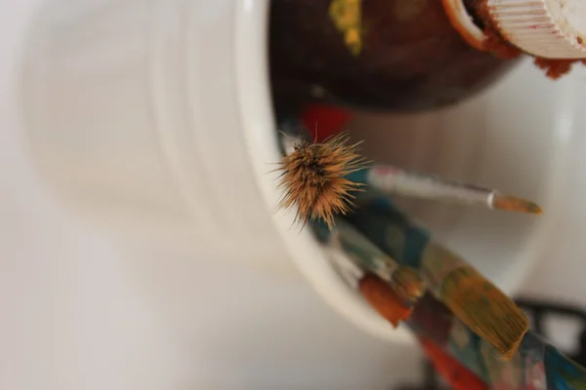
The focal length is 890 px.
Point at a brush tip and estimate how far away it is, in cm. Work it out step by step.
Pixel: (319, 178)
Edges: (296, 219), (347, 135)
Size in pixels = √((347 - 296)² + (219 - 135)²) = 98 px
Real size ≈ 2.4 cm
Depth = focal length × real size / size in pixels = 890 × 2.4 / 98 = 21.8 cm
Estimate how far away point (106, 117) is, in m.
0.311
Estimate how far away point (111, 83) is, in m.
0.307
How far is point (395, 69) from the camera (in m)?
0.300
